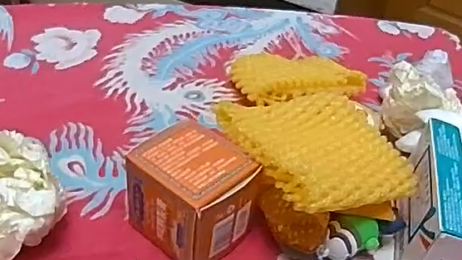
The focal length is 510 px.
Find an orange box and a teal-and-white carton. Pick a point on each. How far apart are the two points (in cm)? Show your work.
Orange box: at (193, 189), depth ≈ 21.7 cm
Teal-and-white carton: at (437, 238), depth ≈ 20.0 cm
Gap across the image ≈ 10.6 cm
Depth gap = 21.7 - 20.0 = 1.7 cm
Total distance = √(gap across the image² + depth gap²) = √(10.6² + 1.7²) = 10.7 cm
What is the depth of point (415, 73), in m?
0.309
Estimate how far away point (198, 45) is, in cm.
42.1
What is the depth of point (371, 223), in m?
0.243
